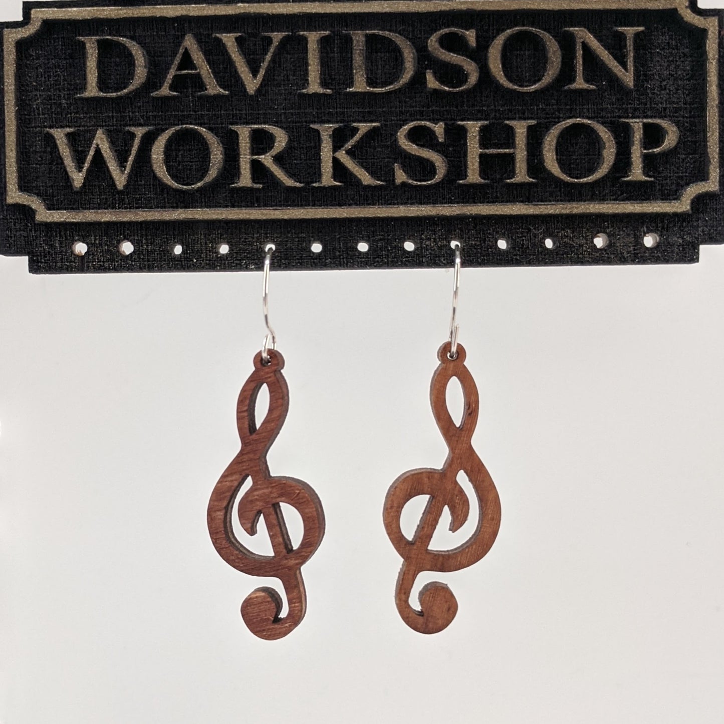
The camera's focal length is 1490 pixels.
For the treble clef earring at pixel (265, 499), the width is 15 millimetres.
At full length, the silver earring hook at pixel (266, 307) measures close to 17 millimetres.
Tip to tip, the treble clef earring at pixel (265, 499) measures about 56 millimetres.
In camera coordinates, the treble clef earring at pixel (265, 499) has a depth of 212 millimetres.
The camera sees the pair of earrings at a depth of 211 millimetres.
To fit around the pair of earrings, the fingers should spread 40 millimetres.
